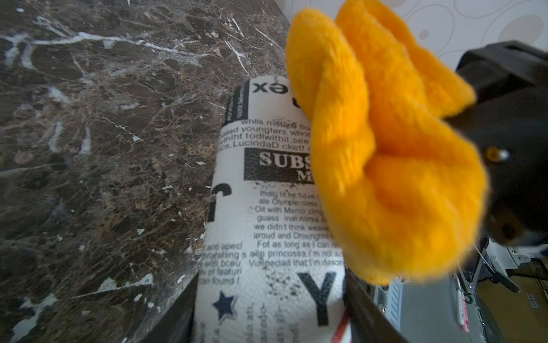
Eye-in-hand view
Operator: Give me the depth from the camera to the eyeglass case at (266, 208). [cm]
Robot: 7.6 cm
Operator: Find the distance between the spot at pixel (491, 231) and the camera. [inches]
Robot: 4.2 in
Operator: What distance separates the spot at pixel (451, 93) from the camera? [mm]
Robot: 81 mm
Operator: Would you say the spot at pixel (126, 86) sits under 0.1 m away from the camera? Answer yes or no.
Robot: no
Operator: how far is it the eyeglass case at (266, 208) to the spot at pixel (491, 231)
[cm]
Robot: 12.8 cm
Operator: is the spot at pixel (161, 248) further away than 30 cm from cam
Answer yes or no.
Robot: no
